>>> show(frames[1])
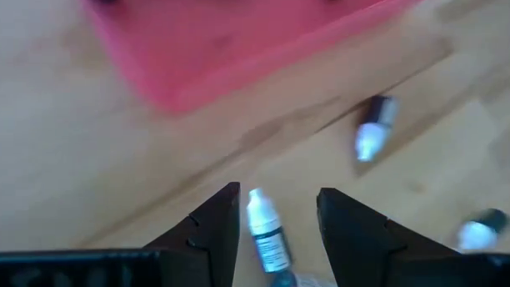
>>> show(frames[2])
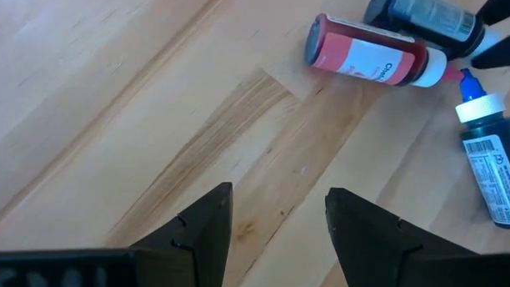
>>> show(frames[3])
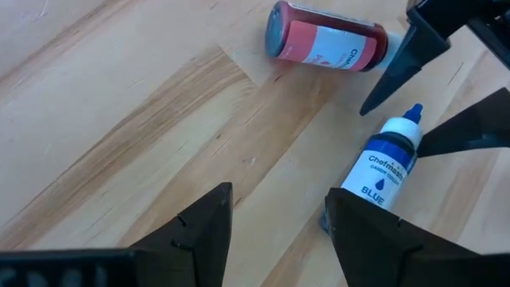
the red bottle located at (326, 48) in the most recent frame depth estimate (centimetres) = 17.1
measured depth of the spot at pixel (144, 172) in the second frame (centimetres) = 17.4
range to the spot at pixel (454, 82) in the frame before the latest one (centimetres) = 22.3
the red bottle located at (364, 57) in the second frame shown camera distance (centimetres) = 17.9
